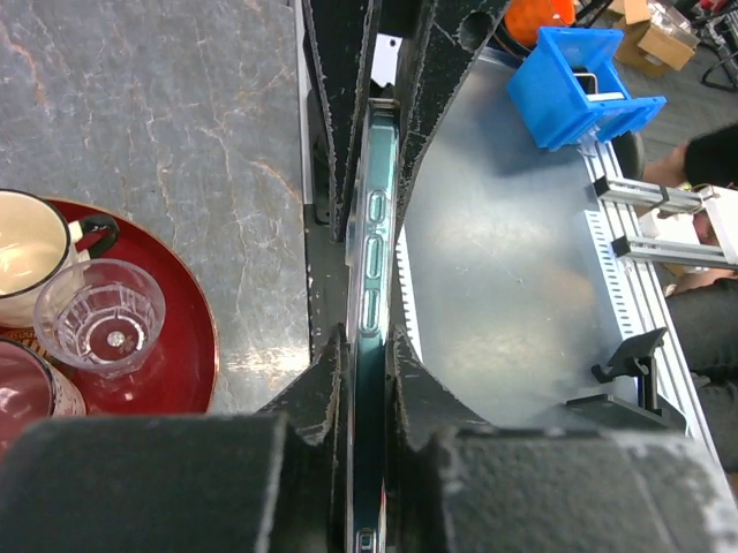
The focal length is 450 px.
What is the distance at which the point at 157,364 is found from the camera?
406 millimetres

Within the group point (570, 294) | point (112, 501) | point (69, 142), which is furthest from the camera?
point (570, 294)

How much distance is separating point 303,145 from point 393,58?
18.3 centimetres

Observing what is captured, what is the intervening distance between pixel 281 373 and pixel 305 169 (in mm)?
249

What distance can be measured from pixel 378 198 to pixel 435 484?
0.101 metres

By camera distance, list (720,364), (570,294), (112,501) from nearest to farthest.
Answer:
(112,501) → (570,294) → (720,364)

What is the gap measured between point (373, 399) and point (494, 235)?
1.903 ft

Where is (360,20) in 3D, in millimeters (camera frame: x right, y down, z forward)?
(-4, -63, 108)

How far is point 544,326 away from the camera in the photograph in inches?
24.04

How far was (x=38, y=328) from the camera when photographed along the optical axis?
307 mm

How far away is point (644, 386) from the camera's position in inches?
22.28

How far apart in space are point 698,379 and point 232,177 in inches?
32.55

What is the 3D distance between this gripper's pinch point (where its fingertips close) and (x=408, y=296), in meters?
0.395

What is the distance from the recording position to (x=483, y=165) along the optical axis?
0.682 meters

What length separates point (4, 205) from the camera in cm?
34.1

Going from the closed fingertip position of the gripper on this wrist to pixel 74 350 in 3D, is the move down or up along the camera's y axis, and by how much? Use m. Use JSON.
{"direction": "down", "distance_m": 0.041}

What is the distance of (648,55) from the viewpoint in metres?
2.661

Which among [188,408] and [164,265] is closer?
[188,408]

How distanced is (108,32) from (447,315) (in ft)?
1.703

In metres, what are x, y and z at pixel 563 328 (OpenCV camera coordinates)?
(0.259, 0.070, 0.622)

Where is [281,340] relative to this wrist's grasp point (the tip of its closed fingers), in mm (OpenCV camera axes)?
(-95, 45, 316)

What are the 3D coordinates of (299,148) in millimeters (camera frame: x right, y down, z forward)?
(-95, -163, 563)

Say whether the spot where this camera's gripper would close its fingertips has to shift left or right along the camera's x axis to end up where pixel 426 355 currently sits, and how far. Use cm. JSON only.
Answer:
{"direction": "right", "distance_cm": 6.0}

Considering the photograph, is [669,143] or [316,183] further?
[669,143]

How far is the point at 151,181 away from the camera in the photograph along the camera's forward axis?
474 mm

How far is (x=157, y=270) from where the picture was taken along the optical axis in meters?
0.434

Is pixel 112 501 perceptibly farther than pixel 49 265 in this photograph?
No
